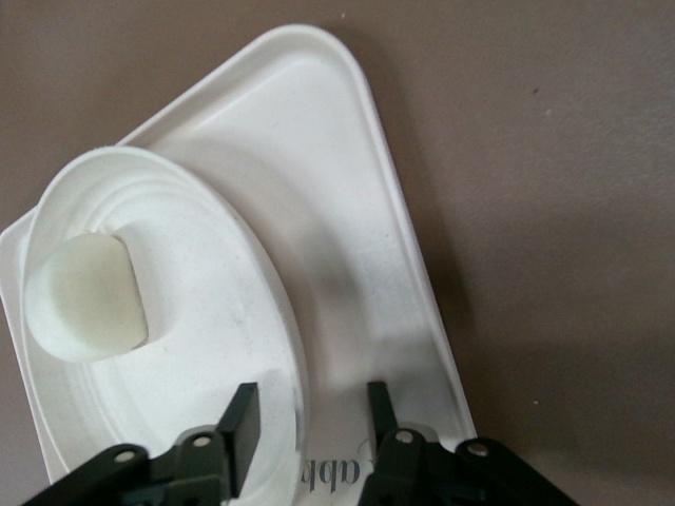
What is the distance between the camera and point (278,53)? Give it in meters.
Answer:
About 0.162m
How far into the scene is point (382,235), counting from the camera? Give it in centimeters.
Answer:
About 15.2cm
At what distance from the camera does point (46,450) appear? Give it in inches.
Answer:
About 10.9in
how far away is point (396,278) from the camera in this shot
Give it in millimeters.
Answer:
About 151mm
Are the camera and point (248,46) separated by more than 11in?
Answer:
No
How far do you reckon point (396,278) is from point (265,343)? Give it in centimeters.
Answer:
About 6.3cm
